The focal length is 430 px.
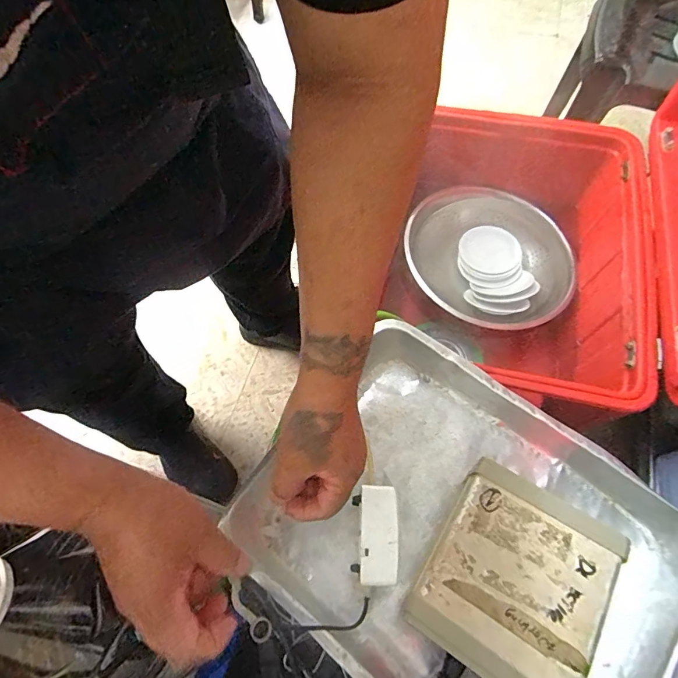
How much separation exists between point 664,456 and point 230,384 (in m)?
0.87

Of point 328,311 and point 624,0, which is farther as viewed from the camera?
point 624,0

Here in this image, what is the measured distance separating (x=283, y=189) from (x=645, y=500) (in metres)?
0.58

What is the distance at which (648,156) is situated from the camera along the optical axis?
771mm

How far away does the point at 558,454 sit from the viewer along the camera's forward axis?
19.60 inches

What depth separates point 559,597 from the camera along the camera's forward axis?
37.8cm

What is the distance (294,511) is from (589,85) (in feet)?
3.35

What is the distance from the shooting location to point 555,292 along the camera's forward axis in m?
0.91

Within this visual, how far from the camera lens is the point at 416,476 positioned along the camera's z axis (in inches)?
20.07

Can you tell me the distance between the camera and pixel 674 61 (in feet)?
2.76

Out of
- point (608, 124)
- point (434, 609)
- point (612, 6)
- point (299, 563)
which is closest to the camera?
point (434, 609)

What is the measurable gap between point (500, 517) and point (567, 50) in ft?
5.37

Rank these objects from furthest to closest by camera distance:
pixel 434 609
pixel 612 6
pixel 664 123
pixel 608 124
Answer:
pixel 612 6 > pixel 608 124 > pixel 664 123 > pixel 434 609

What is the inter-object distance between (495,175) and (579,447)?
704 millimetres

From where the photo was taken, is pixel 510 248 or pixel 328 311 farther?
pixel 510 248

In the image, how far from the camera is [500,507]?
0.42 m

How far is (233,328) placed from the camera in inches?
42.62

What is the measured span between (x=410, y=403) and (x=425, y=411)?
0.02m

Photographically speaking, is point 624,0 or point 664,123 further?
point 624,0

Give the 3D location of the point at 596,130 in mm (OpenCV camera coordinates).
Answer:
(498, -402, 823)

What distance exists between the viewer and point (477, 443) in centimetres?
52.2

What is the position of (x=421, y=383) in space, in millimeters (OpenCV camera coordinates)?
(108, 59, 560)

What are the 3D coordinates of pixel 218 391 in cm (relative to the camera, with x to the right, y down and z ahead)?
(-28.5, 12.3, 100.5)
